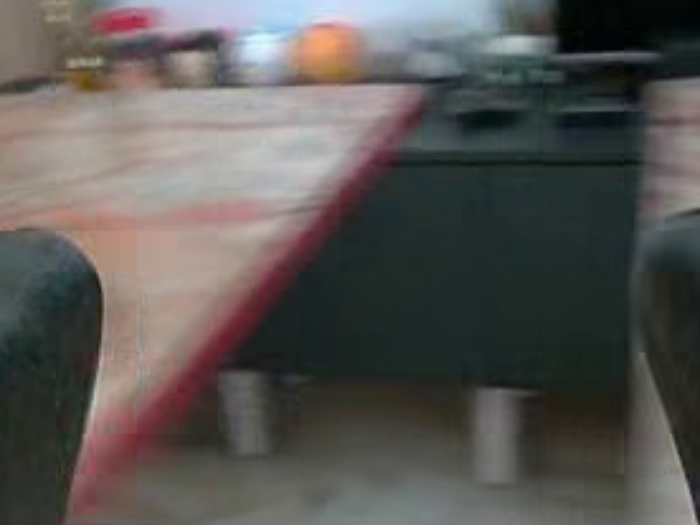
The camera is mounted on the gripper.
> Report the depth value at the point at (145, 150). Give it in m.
0.859 m
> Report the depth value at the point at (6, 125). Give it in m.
1.003 m
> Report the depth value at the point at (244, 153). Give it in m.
0.823 m
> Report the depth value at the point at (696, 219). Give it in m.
0.103 m
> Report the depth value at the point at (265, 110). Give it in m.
0.935 m
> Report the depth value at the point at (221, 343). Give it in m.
0.517 m
